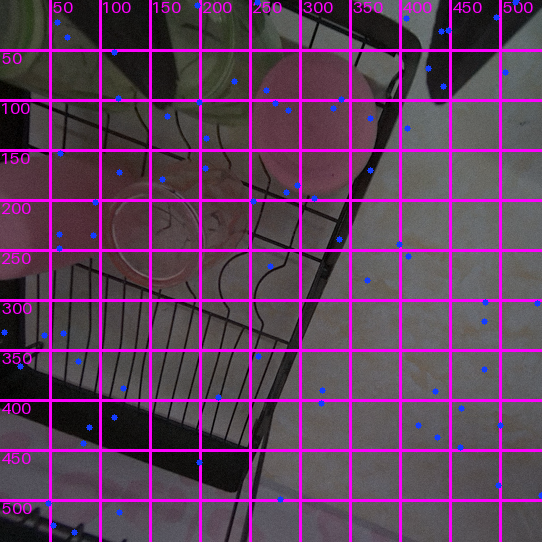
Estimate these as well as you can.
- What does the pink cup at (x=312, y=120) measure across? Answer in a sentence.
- I'd estimate 2.4 in.
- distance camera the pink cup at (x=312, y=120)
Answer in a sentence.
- That's 5.8 in.
